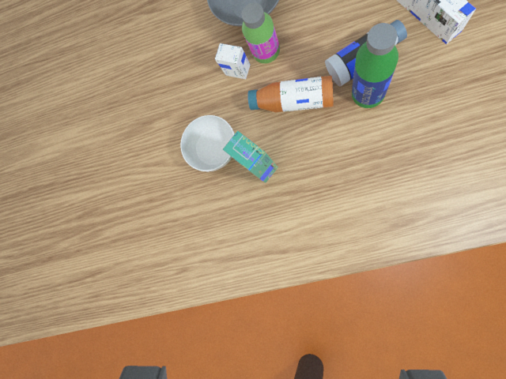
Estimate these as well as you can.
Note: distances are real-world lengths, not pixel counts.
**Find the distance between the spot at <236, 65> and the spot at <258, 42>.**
0.048 metres

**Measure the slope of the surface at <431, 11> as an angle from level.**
90°

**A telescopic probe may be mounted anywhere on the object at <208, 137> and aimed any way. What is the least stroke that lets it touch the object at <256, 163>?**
0.014 metres

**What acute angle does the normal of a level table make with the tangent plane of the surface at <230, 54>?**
90°

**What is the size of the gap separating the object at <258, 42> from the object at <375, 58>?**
0.130 metres

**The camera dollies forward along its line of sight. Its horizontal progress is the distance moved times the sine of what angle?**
15°

